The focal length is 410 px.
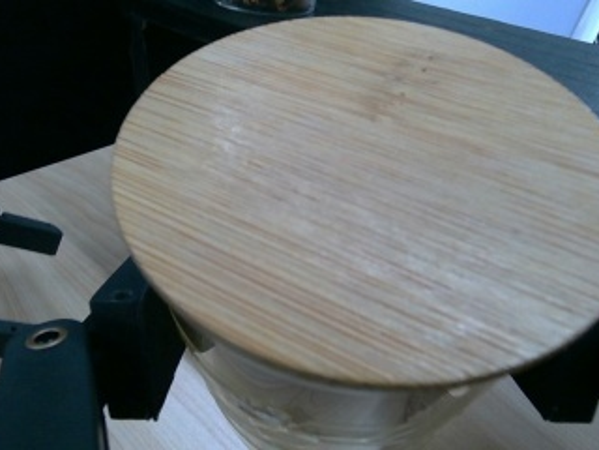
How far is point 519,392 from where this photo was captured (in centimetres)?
30.6

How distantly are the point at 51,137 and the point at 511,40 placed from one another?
1.262 meters

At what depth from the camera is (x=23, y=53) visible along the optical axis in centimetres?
101.2

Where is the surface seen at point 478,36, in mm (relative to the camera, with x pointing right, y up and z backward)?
(112, 118, -253)

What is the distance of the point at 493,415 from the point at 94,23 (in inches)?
50.22

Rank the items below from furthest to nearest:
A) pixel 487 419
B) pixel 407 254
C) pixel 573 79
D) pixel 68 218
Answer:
pixel 68 218 > pixel 487 419 > pixel 573 79 > pixel 407 254

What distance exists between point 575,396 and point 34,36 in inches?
50.67

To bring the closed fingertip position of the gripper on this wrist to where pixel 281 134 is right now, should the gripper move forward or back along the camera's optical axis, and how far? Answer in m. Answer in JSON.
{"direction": "back", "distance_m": 0.064}

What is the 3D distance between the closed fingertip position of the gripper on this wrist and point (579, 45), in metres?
0.256

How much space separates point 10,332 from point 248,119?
233 mm

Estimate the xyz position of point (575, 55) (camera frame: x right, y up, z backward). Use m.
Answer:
(0.162, 0.100, -0.239)

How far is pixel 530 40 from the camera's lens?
0.256 m

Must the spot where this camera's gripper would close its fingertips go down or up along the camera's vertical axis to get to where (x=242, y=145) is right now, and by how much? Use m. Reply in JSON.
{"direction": "up", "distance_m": 0.018}

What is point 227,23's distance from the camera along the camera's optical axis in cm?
21.7

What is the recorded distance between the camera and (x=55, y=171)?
0.465 meters

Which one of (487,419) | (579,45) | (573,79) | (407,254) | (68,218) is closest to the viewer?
(407,254)

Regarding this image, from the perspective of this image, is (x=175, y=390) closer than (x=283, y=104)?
No

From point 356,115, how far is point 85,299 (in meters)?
0.342

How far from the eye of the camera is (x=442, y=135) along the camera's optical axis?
0.160 feet

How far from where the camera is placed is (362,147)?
47 millimetres

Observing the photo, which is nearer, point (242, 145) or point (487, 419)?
point (242, 145)

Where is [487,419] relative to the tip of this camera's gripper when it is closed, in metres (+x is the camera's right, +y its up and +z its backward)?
(0.125, -0.129, -0.174)

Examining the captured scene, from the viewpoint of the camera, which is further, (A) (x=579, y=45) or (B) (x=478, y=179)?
(A) (x=579, y=45)

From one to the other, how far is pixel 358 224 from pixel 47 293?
14.31 inches

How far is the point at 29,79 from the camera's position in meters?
1.051

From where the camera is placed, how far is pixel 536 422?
0.288 metres

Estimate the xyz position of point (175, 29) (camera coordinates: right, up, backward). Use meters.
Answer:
(-0.076, 0.119, -0.245)
